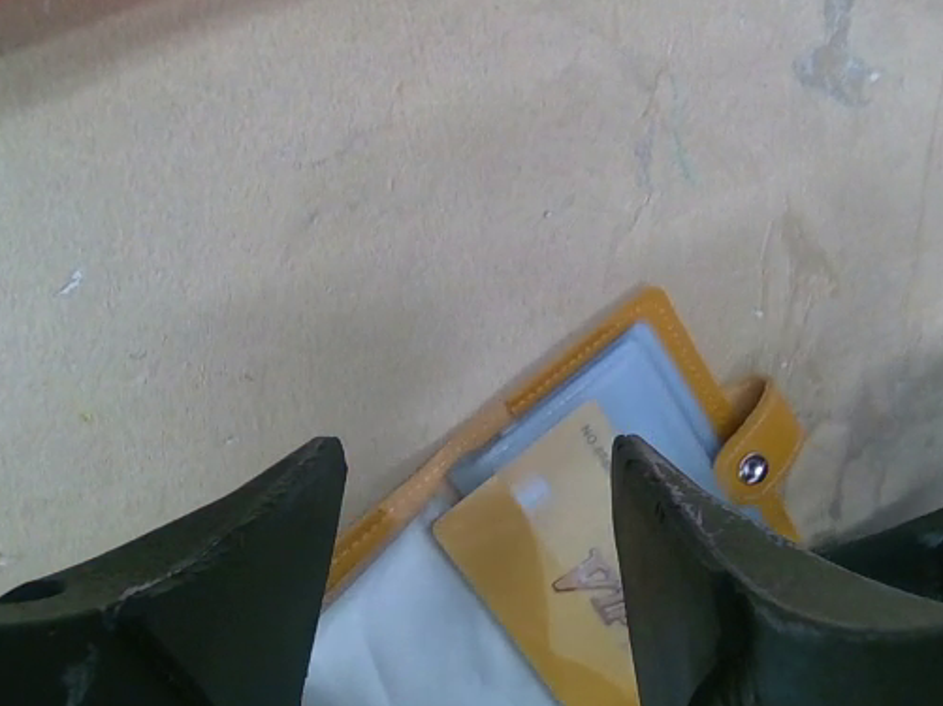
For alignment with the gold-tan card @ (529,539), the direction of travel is right.
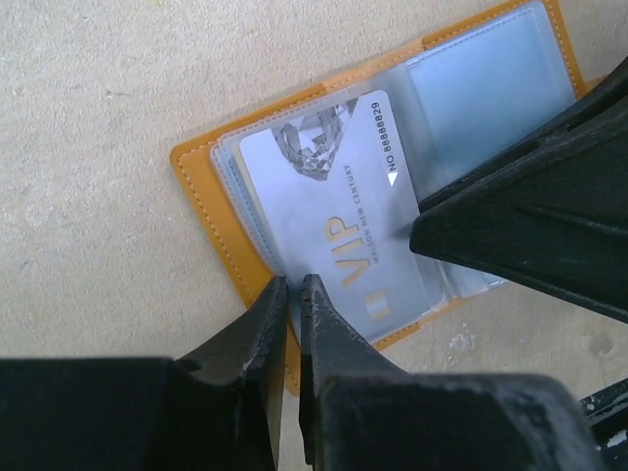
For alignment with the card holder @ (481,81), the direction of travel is right.
